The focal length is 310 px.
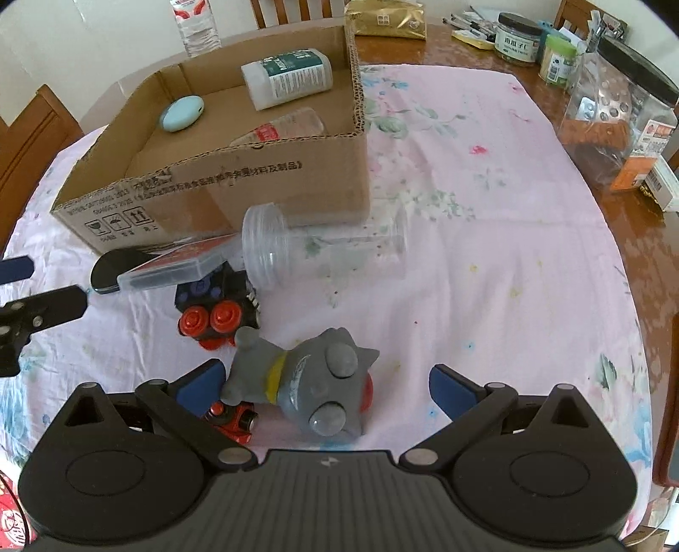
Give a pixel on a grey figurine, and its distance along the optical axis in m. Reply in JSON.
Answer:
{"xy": [306, 387], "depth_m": 0.121}

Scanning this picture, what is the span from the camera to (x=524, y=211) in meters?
0.208

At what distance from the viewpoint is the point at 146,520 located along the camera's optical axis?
0.112 ft

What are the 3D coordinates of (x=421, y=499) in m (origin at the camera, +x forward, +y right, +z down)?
(0.044, 0.016, 0.035)

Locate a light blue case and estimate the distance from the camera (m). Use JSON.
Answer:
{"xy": [181, 113], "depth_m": 0.278}

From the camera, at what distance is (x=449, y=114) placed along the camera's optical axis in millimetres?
268

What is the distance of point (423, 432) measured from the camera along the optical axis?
156mm

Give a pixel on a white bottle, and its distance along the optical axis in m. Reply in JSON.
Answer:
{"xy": [289, 77], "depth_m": 0.249}

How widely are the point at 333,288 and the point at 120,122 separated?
0.291m

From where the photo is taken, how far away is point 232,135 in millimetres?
270

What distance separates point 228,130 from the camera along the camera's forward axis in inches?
10.85

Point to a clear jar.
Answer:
[323,251]

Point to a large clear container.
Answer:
(611, 115)

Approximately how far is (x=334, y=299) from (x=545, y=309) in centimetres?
14.3

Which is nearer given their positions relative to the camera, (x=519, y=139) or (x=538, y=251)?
(x=538, y=251)

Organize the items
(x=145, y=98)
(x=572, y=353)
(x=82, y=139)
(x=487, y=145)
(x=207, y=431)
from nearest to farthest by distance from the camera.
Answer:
(x=207, y=431), (x=572, y=353), (x=487, y=145), (x=145, y=98), (x=82, y=139)

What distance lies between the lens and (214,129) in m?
0.281

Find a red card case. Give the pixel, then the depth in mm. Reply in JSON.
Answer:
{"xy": [178, 263], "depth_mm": 144}

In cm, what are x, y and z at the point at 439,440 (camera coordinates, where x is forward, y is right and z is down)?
(6.2, 2.5, 3.3)

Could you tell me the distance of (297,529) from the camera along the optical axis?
38 millimetres

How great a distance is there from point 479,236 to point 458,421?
17.0cm

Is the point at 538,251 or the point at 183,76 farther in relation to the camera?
the point at 183,76

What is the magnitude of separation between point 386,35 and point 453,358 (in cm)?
49.8
